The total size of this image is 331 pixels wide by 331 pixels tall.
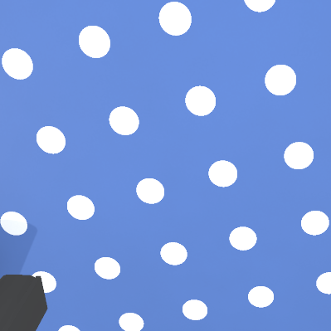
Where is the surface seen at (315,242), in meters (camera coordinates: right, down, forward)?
(0.069, 0.035, 0.209)

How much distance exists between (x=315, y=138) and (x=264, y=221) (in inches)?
1.78

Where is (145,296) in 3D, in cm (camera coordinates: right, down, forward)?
(-0.9, 6.5, 23.6)

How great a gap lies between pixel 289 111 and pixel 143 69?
0.203 ft

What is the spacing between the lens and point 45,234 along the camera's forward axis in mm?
232

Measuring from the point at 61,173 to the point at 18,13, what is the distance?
0.069 m

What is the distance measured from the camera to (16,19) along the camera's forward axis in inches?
7.63

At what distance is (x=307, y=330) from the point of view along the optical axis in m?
0.229

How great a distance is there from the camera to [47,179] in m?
0.220

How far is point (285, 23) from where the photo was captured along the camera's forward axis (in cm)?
17.5

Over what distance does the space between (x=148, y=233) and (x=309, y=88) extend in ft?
0.324

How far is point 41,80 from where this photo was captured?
0.662 feet

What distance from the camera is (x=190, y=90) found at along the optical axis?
19.2 centimetres

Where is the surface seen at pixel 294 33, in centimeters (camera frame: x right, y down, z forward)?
(5.0, -5.1, 17.6)

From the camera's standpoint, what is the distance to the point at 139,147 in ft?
0.675

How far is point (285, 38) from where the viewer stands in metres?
0.177
